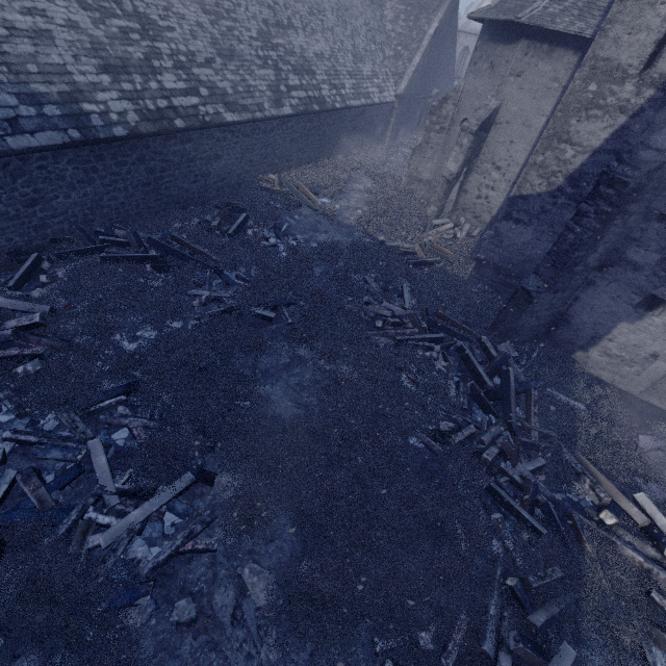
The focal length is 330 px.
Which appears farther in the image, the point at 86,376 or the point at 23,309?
the point at 23,309

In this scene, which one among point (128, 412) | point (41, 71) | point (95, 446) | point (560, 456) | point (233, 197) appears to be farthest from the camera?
point (233, 197)

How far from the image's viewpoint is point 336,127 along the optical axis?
1847 centimetres

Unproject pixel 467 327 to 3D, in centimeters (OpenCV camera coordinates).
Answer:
(404, -17, 998)

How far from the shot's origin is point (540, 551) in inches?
231

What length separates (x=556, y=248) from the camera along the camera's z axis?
8047 millimetres

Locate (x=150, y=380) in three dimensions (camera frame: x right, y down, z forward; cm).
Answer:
(-368, 95, 671)

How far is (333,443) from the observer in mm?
6660

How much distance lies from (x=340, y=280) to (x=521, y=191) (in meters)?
6.31

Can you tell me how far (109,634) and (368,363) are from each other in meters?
6.24

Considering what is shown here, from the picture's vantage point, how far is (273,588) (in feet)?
16.0

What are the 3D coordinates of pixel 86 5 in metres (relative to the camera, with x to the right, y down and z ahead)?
(-6.89, -9.17, 9.33)

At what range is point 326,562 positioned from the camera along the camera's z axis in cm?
515

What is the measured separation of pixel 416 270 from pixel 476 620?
32.5ft

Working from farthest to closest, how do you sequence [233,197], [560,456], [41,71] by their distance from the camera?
[233,197], [41,71], [560,456]

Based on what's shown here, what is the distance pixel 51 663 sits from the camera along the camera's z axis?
392cm

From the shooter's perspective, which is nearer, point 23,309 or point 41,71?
point 23,309

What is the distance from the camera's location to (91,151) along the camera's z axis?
898 centimetres

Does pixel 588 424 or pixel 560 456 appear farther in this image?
pixel 588 424

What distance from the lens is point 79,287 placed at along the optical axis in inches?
324

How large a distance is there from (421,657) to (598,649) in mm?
2879

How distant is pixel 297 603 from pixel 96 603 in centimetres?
264

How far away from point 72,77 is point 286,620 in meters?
12.9
